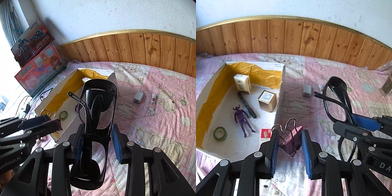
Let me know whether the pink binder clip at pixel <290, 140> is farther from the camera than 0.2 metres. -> No.
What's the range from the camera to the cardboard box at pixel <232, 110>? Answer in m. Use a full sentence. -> The z-distance from the camera to the cardboard box at pixel <232, 110> is 0.352 metres.
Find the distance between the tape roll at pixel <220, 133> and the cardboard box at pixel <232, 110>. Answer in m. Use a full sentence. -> In the real scene, the tape roll at pixel <220, 133> and the cardboard box at pixel <232, 110> are separated by 0.094 metres, point to point.
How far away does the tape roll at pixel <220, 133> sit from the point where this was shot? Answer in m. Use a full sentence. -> From the look of it, the tape roll at pixel <220, 133> is 0.289 metres from the camera.
